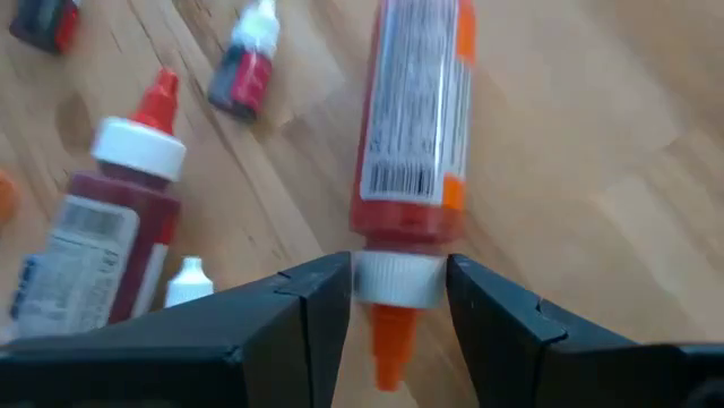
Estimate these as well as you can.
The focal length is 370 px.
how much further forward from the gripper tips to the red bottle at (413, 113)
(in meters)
approx. 0.010 meters
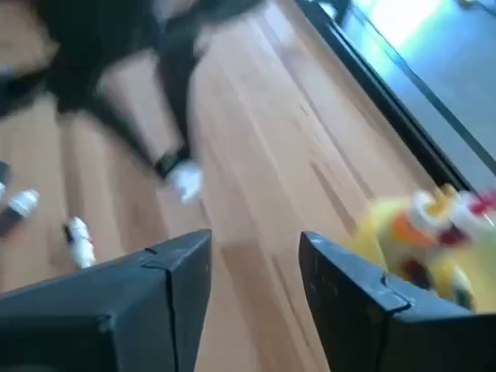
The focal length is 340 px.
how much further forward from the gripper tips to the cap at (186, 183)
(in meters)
approx. 0.119 meters
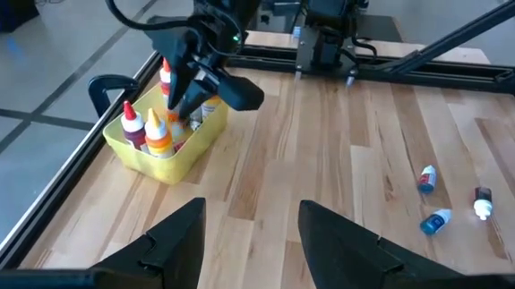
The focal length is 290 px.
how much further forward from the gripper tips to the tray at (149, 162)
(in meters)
approx. 0.287 meters
